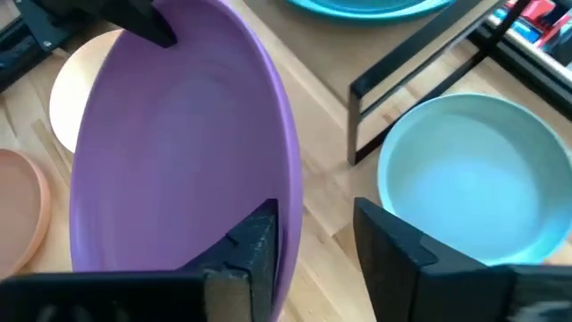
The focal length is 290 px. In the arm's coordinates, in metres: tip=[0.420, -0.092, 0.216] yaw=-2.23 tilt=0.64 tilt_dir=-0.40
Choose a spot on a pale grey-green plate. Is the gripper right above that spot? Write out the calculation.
Pale grey-green plate: at (465, 179)
Going straight down, the gripper lands at: (339, 229)
Offset right in the image ≈ 0.135 m
Offset up in the image ≈ 0.053 m
Image right, in the arm's axes = (cos(yaw), sin(yaw)) = (cos(-2.23), sin(-2.23)) = (-0.612, -0.790)
Image up, in the arm's axes = (-sin(yaw), cos(yaw)) = (0.790, -0.612)
Move = offset right * image right + offset up * image up = 0.135 * (-0.612, -0.790) + 0.053 * (0.790, -0.612) = (-0.041, -0.139) m
New position = tip + move = (0.420, -0.092) + (-0.041, -0.139) = (0.379, -0.231) m
Distance to move = sqrt((-0.041)^2 + (-0.139)^2) = 0.145 m
Lined up (within 0.02 m)? 0.145 >= 0.02, so no
